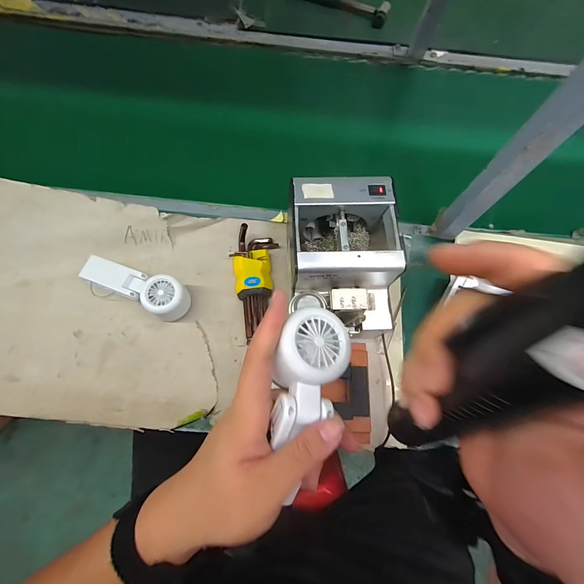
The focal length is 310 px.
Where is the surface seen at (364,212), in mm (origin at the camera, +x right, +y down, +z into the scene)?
(93, -102, 400)

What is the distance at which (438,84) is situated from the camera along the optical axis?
27.57 inches

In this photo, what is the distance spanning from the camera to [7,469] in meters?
1.13

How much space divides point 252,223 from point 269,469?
376 mm

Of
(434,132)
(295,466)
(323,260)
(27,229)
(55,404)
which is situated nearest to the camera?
(295,466)

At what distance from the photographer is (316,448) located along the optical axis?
0.662 feet

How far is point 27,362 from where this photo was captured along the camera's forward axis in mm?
440

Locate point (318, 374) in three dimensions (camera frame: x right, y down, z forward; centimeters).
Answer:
(1.8, 5.7, 21.6)

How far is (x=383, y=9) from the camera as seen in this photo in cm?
70.6

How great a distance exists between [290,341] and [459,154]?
2.514 ft

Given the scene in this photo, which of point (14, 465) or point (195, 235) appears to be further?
point (14, 465)

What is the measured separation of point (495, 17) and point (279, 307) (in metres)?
1.31

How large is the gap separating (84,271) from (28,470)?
1.16 m

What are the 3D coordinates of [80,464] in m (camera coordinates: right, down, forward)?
(-0.781, 0.640, 1.151)

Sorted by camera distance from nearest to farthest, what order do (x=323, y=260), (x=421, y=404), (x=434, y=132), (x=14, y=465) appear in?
1. (x=421, y=404)
2. (x=323, y=260)
3. (x=434, y=132)
4. (x=14, y=465)

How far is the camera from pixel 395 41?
2.308 ft

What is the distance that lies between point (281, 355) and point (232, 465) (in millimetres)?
74

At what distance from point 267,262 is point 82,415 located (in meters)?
0.33

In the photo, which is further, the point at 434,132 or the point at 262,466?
the point at 434,132

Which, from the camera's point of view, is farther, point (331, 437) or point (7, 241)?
point (7, 241)

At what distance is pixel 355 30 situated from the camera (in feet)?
2.31

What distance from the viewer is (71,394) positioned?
1.398 feet

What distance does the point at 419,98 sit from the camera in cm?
72.4
